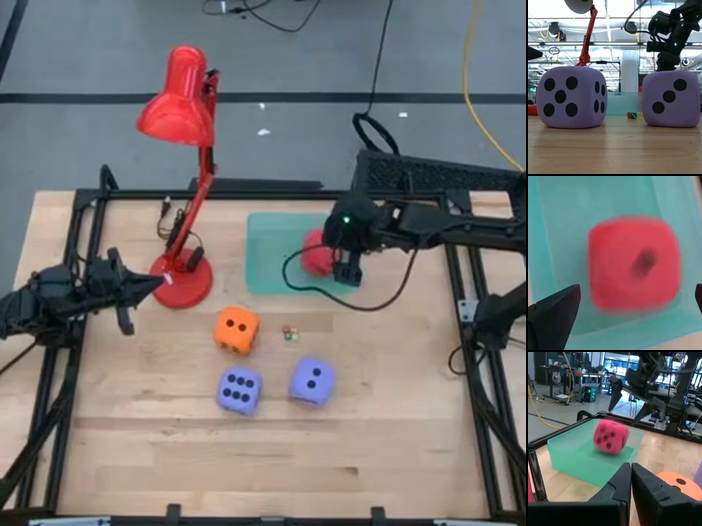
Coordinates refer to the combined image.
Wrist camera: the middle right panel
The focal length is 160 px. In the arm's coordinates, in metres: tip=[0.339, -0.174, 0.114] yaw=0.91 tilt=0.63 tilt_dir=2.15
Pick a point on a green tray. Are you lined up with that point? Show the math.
Green tray: pixel (544, 234)
Where the gripper would land if it went straight down: (612, 295)
Gap right in the image ≈ -0.092 m
Gap up in the image ≈ 0.076 m
Image right, in the arm's axes = (cos(yaw), sin(yaw)) = (cos(0.91), sin(0.91)) = (0.614, 0.790)
Image up, in the arm's axes = (-sin(yaw), cos(yaw)) = (-0.790, 0.614)
Move = gap right × image right + gap up × image up = -0.092 × (0.614, 0.790) + 0.076 × (-0.790, 0.614) = (-0.117, -0.026) m
Goal = tip + move = (0.339, -0.174) + (-0.117, -0.026) = (0.222, -0.200) m
Length of the move = √((-0.117)² + (-0.026)²) = 0.120 m
Lined up (within 0.02 m)? 0.120 ≥ 0.02, so no
